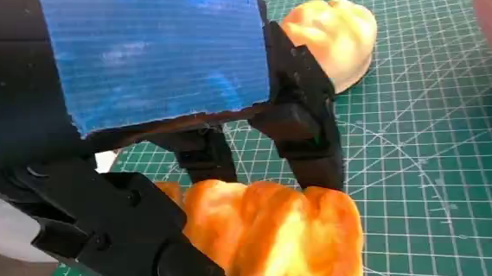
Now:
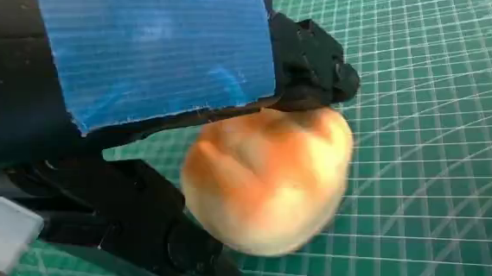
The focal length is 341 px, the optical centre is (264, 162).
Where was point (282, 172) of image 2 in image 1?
[341, 30]
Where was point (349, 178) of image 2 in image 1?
[372, 60]
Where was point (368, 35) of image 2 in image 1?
out of view
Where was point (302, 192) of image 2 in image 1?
[352, 43]
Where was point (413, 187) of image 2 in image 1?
[412, 60]
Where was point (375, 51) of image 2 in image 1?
out of view
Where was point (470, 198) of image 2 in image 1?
[447, 61]
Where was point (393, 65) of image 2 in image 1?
[396, 4]
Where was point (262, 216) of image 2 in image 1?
[330, 55]
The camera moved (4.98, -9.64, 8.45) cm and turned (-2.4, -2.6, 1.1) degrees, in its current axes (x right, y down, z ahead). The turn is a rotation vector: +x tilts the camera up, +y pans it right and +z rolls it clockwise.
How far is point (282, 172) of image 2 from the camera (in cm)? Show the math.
In image 1: (341, 30)
Lens distortion: small
Without the rotation = (341, 30) rotated by (2.4, 2.6, -1.1) degrees = (356, 10)
Parallax in y = 10 - 172 = -162 px
Pixels from centre = 10 - 162 = -152 px
Depth = (focal length × move down - pixels from centre × move ahead) / parallax = (341 × (-9.64) - (-152) × 8.45) / (-162) = (-3287.24 - (-1284.4)) / (-162) = -2002.84 / (-162) = 12.4 cm
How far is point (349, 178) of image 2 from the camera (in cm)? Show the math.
In image 1: (372, 60)
Lens distortion: small
Without the rotation = (372, 60) rotated by (2.4, 2.6, -1.1) degrees = (389, 40)
Parallax in y = 40 - 178 = -138 px
Pixels from centre = 40 - 162 = -122 px
Depth = (focal length × move down - pixels from centre × move ahead) / parallax = (341 × (-9.64) - (-122) × 8.45) / (-138) = (-3287.24 - (-1030.9)) / (-138) = -2256.34 / (-138) = 16.4 cm
